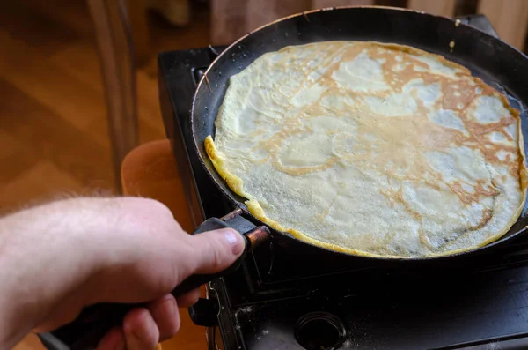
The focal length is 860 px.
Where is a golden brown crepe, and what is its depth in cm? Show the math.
Position in the image: (371, 150)
Opposite edges: (216, 121), (524, 179)
Apparent size = sqrt((524 - 216)^2 + (179 - 121)^2) = 313 px
Real size: about 22.0 cm
Distance = focal length * real size / apparent size = 860 * 22.0 / 313 = 60.4 cm
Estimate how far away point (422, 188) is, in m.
0.58
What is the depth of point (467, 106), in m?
0.64
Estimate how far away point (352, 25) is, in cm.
71.0
